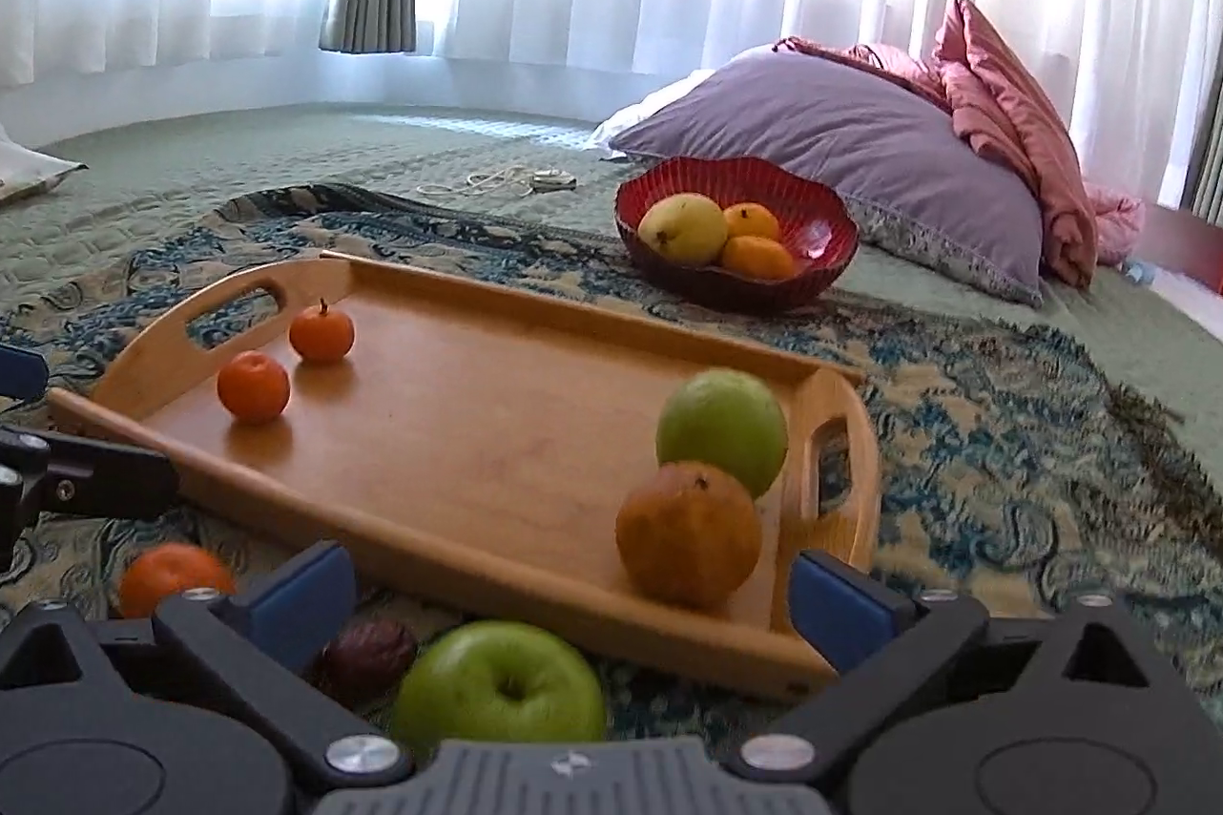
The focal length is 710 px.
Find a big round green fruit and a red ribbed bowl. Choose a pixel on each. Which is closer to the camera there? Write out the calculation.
Big round green fruit: pixel (722, 418), depth ≈ 27.6 cm
Red ribbed bowl: pixel (812, 216), depth ≈ 61.2 cm
Depths: 27.6 < 61.2
Closer: big round green fruit
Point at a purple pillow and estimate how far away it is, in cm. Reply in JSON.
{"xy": [923, 198], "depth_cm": 80.2}
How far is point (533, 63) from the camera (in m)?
1.664
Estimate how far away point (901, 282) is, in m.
0.709
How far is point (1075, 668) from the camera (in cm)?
6.7
